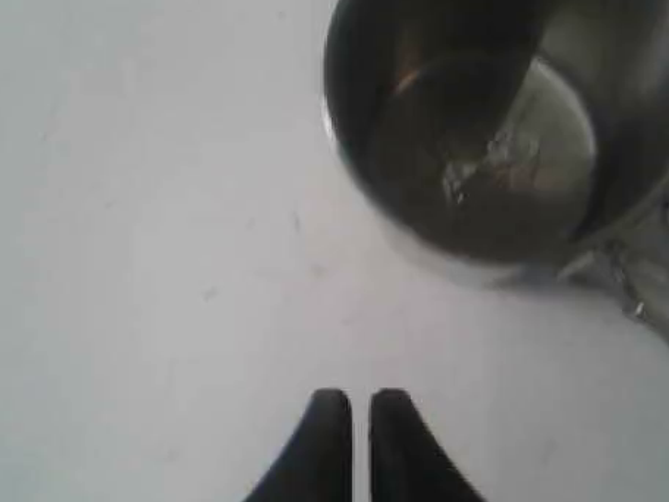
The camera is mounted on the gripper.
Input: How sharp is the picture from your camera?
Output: Soft and rather blurry.
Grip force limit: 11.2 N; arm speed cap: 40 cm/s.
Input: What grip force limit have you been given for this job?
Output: 11.2 N
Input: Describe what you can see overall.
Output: A shiny metal cup-like container with an open top sits on a pale surface, partly cut off at the upper right, with part of what looks like a handle at its side. The pale surface has some faint marks on it. The dark tips of your gripper show at the bottom, close together.
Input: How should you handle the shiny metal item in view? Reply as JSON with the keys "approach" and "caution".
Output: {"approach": "Open the jaws, line them up with the rim or handle, and close gently", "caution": "The smooth metal may slip, so check the hold before lifting"}
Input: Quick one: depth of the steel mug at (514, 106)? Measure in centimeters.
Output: About 23.6 centimetres from the camera.
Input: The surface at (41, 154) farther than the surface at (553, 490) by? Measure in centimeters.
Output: Something like 4.0 centimetres.
